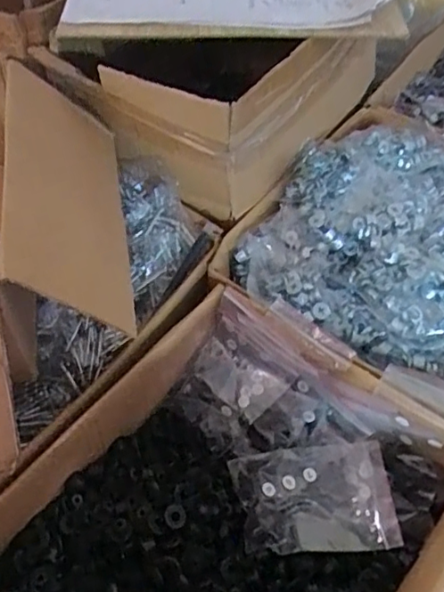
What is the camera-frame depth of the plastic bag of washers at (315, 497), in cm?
43.4
